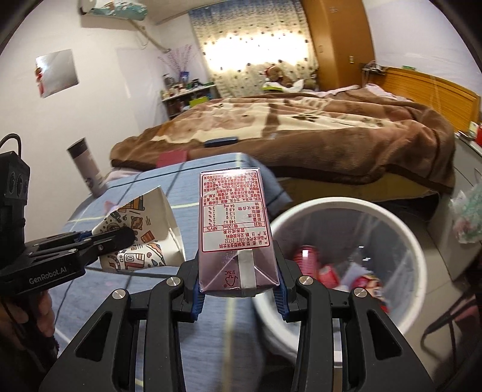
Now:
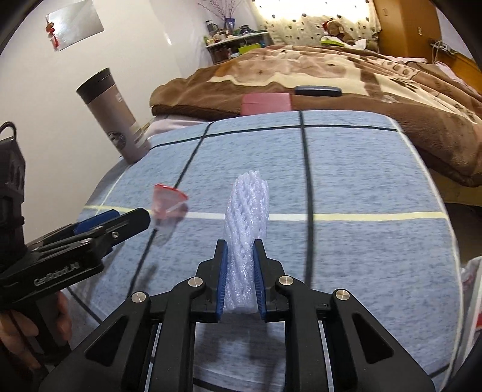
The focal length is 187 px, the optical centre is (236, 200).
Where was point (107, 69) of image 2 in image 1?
[84, 138]
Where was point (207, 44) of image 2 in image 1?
[163, 98]
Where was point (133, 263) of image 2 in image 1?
hidden
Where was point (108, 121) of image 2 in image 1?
[83, 170]
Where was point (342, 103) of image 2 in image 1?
[230, 148]
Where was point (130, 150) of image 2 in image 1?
[96, 189]
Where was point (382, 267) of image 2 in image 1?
[181, 224]
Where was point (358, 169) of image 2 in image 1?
[192, 188]
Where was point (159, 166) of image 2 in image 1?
[110, 198]
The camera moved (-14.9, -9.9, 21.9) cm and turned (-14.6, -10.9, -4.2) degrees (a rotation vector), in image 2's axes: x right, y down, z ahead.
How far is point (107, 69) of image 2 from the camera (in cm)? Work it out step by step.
Match in image 1: (84, 138)
Lens distortion: too large to triangulate
Depth ≈ 21.0 cm
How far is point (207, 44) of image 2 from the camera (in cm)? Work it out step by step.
Match in image 1: (163, 98)
Lens distortion: too large to triangulate
Depth ≈ 161.5 cm
